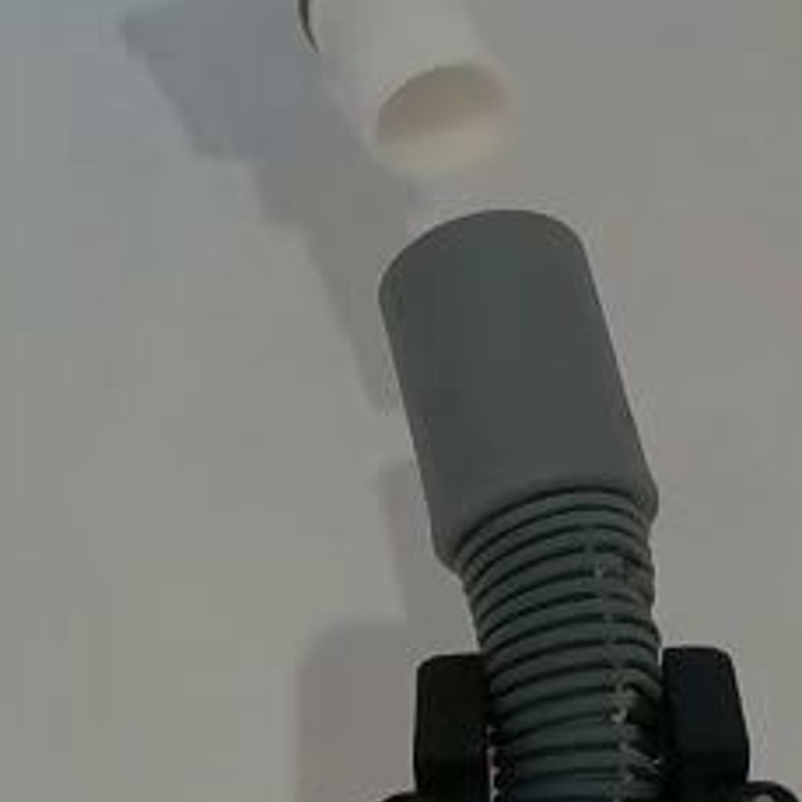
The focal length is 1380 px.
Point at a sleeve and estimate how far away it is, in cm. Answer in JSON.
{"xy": [513, 386], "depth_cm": 16.5}
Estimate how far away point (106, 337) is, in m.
0.324
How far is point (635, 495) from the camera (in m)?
0.164
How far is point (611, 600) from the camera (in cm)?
15.8
